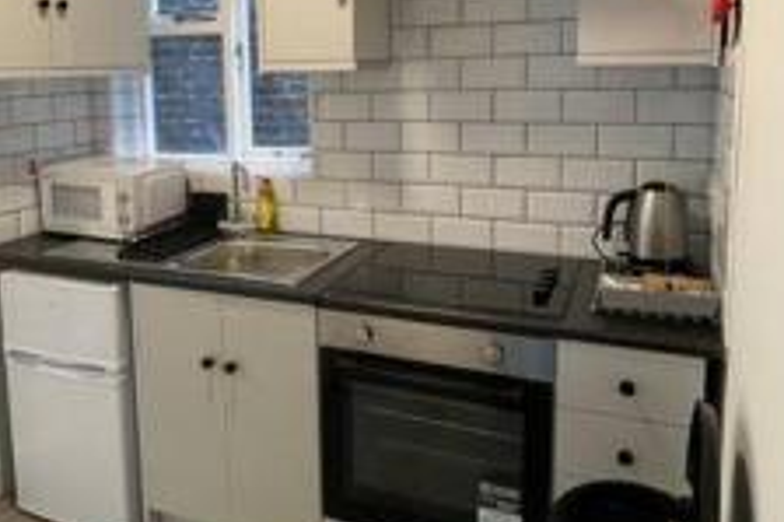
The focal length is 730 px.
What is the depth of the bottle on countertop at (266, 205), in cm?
261.3
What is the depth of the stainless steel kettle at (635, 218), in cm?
191.6
